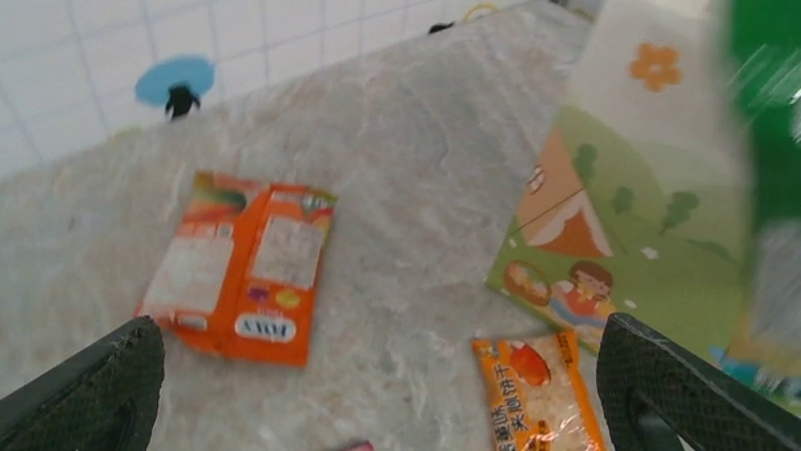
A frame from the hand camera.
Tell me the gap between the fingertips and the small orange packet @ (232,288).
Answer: Something like 13.1 inches.
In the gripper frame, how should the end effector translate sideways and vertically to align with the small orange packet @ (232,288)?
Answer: Go 4.4 inches left and 7.8 inches down.
